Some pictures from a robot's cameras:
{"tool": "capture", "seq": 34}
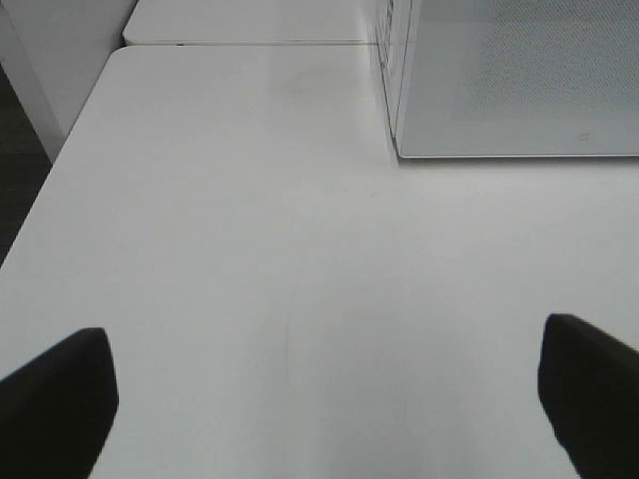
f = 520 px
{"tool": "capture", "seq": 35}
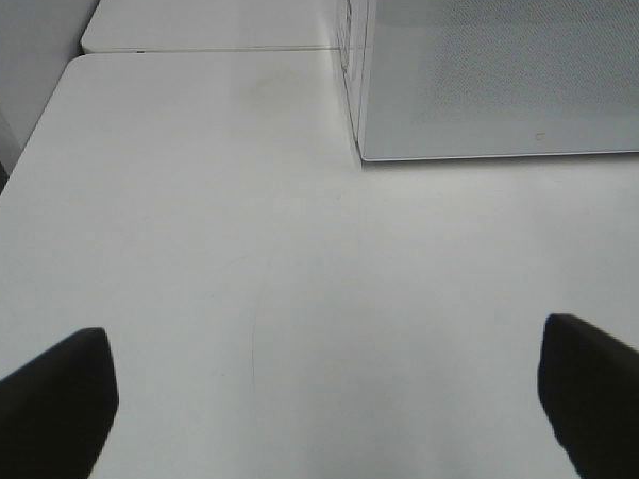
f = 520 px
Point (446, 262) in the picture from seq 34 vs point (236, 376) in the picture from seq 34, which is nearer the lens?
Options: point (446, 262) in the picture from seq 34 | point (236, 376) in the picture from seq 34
point (236, 376) in the picture from seq 34
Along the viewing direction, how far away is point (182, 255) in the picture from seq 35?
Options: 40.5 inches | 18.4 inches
18.4 inches
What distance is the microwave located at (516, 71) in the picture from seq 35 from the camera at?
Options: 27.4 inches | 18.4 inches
18.4 inches
